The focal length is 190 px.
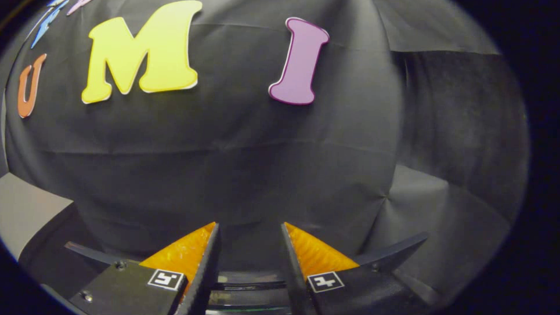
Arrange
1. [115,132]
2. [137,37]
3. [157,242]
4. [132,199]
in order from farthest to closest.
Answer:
[157,242], [132,199], [115,132], [137,37]

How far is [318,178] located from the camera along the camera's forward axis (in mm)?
546

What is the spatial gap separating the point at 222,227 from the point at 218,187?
0.609ft

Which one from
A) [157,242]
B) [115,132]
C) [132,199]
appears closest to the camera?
[115,132]

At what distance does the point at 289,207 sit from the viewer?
578mm

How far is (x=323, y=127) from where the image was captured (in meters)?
0.497

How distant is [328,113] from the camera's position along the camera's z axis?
483 millimetres

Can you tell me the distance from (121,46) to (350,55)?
63.0 centimetres

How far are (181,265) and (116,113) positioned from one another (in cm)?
48.6

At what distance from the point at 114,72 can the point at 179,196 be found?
445mm

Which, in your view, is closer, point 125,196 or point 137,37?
point 137,37

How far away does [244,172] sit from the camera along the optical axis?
49.2cm

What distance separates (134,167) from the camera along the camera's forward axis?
0.397m

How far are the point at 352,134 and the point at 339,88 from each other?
149 mm

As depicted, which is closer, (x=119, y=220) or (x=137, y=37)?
(x=137, y=37)

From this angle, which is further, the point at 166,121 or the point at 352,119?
the point at 352,119

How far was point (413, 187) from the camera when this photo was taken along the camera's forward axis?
450 mm

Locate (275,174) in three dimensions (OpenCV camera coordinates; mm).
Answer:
(-11, 56, 522)

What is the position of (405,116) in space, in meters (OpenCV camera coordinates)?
(0.396, -0.139, 0.470)

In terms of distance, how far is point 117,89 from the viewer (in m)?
0.301

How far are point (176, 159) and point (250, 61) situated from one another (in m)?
0.335

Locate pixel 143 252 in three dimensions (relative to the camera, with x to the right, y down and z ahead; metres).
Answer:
(-0.560, 0.478, 0.526)

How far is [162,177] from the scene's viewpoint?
43.2cm
